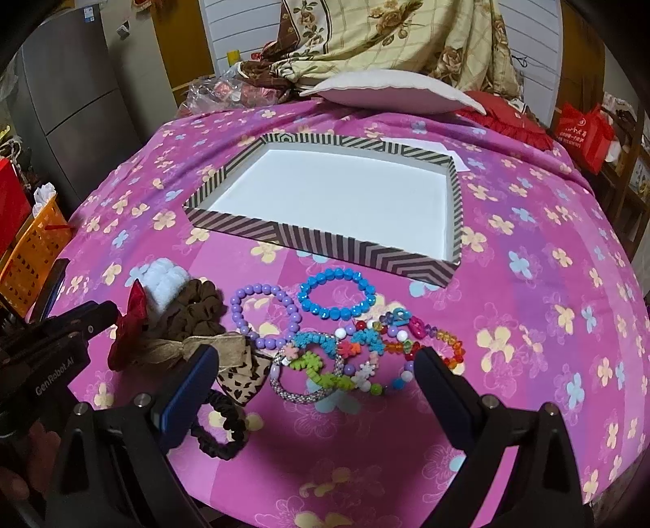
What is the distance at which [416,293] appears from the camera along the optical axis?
223 mm

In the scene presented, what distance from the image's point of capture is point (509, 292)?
0.207 m

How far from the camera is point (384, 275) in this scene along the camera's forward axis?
9.37 inches

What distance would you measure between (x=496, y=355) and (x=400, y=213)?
0.644 ft

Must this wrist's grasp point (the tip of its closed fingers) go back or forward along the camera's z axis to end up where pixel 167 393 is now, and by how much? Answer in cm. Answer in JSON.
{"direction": "back", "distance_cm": 6.1}

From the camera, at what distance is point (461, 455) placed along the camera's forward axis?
0.131 m

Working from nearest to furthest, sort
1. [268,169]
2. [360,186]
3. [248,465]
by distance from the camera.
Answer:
[248,465] < [360,186] < [268,169]

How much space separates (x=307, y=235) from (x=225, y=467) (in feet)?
0.728

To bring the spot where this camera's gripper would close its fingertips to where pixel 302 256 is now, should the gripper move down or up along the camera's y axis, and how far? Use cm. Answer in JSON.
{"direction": "up", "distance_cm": 6.0}

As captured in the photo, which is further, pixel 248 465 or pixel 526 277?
pixel 526 277

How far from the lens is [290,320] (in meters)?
0.219

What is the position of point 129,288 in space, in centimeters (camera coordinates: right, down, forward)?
(-24.5, 1.4, 26.4)

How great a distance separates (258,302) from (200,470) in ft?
0.548

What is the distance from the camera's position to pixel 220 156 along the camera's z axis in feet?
1.463

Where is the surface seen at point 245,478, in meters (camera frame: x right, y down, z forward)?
(-0.053, 0.155, 0.140)

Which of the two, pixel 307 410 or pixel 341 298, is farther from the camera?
pixel 341 298

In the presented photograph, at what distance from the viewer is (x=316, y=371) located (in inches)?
6.92

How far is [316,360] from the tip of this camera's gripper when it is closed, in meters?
0.058

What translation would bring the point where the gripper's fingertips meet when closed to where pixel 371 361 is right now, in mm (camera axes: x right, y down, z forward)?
(43, 27, 48)

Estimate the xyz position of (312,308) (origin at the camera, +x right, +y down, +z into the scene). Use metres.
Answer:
(-0.001, 0.027, 0.217)

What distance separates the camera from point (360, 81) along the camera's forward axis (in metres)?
0.420

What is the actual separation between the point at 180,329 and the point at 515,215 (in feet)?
1.499

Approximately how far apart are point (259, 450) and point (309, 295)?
145 mm

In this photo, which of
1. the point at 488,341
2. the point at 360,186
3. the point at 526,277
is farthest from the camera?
the point at 360,186

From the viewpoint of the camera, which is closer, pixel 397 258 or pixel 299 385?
pixel 299 385

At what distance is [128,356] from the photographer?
186 mm

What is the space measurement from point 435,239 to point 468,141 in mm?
370
